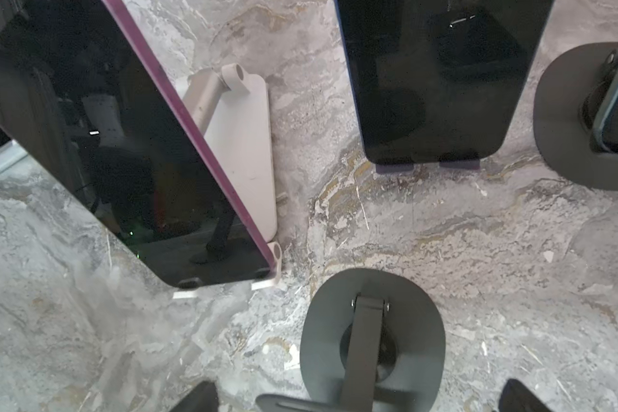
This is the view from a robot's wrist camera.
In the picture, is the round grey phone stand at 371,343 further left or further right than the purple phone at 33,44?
right
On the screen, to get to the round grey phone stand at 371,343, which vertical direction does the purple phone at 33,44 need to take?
down
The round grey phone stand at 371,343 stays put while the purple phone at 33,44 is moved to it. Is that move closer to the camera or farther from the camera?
farther
